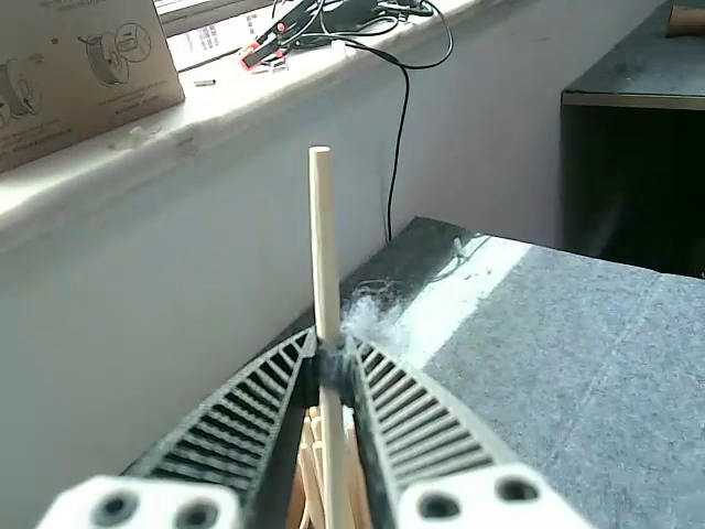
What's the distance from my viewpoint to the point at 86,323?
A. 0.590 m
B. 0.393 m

B

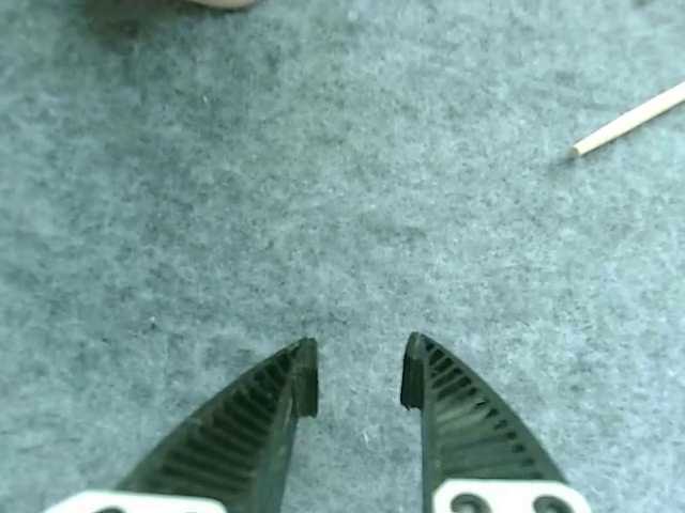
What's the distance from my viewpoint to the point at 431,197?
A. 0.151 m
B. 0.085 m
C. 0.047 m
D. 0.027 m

A

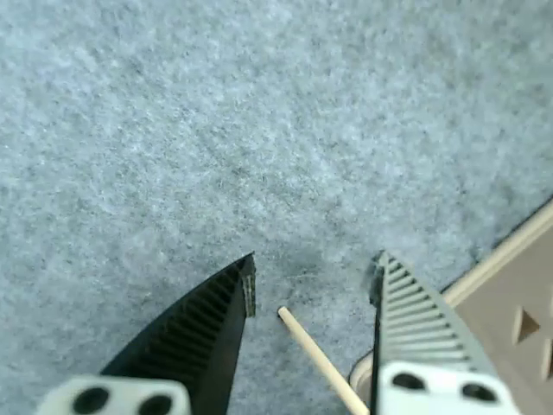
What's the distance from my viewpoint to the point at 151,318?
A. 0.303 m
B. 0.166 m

B

